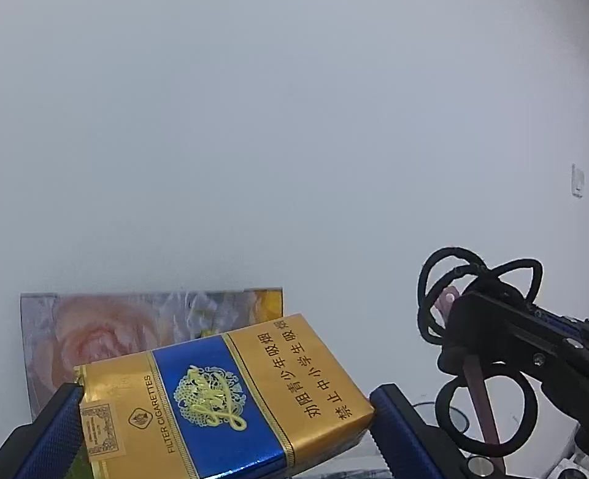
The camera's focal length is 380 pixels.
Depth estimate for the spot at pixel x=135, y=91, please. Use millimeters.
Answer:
Looks like 369 millimeters.
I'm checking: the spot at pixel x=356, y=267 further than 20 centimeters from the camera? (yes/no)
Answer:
Yes.
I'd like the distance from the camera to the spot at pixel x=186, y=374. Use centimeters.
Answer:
It's 10.1 centimeters away.
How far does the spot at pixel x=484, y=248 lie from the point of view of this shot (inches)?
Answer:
Estimated at 25.1 inches.
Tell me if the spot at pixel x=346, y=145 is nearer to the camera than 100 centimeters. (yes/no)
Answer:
Yes.
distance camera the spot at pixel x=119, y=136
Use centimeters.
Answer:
Its depth is about 36.5 centimeters.
